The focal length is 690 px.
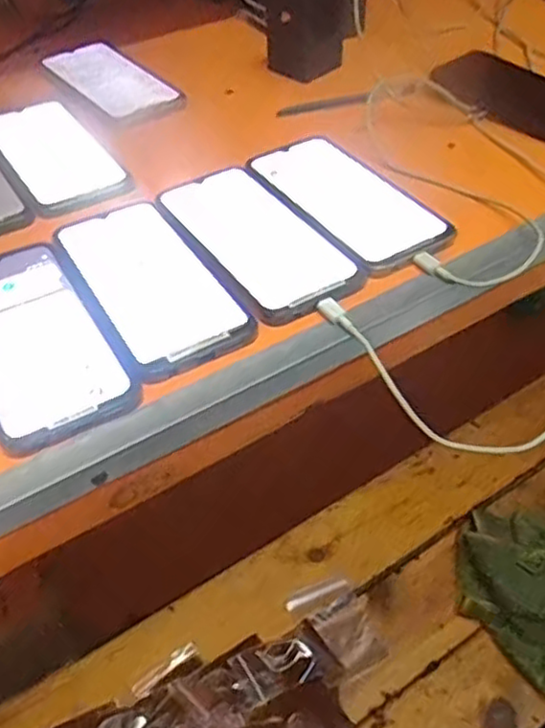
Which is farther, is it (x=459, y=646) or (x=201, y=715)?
(x=459, y=646)

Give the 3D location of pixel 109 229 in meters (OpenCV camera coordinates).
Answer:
(-0.119, -0.099, 0.503)

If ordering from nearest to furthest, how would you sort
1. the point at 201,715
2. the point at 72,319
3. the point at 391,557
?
the point at 72,319, the point at 201,715, the point at 391,557

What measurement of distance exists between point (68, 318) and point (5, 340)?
0.039m

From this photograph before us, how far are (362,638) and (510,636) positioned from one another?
0.460ft

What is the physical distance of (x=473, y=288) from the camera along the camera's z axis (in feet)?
1.474

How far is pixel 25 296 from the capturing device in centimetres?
43.9

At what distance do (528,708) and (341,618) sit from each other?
0.605 feet

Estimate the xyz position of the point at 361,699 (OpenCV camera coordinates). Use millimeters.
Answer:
(82, 310, 638)

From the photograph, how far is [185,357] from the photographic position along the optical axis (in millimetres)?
401

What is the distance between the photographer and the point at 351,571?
28.95 inches

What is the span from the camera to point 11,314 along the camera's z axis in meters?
0.428

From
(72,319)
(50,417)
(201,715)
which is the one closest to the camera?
(50,417)

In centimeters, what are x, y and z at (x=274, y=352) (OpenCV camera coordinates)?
(0.1, -0.7, 40.7)

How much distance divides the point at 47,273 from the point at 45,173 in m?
0.136

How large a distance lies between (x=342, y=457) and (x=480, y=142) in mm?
400

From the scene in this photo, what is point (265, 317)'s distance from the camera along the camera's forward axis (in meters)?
0.428

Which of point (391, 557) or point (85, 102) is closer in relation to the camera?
point (85, 102)

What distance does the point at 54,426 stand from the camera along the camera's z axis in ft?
1.207

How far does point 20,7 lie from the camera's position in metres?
0.787

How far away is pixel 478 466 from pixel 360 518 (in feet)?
0.549

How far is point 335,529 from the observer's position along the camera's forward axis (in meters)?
0.759
